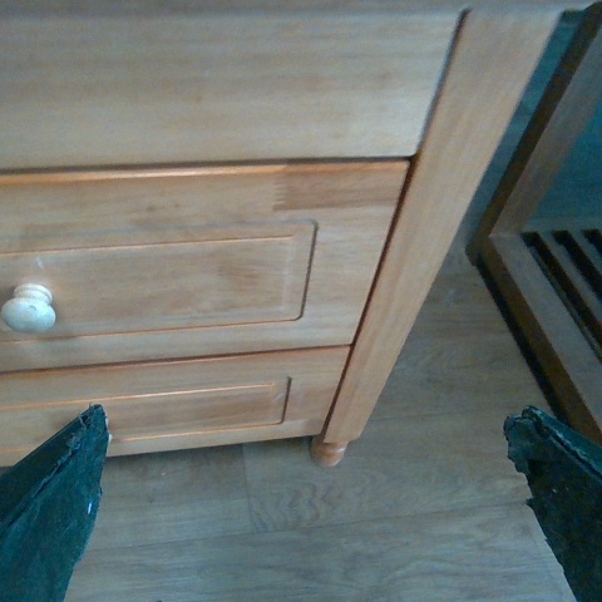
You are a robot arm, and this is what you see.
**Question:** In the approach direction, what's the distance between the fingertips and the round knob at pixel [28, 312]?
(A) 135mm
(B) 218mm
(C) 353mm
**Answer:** A

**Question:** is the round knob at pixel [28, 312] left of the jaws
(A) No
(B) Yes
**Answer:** B

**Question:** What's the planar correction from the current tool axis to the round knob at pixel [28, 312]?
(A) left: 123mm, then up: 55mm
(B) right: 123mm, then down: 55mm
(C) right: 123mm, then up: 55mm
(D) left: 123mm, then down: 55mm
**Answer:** D

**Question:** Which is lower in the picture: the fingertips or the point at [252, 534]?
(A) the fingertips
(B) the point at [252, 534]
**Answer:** B

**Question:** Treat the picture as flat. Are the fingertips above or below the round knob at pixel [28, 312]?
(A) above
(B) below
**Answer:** B

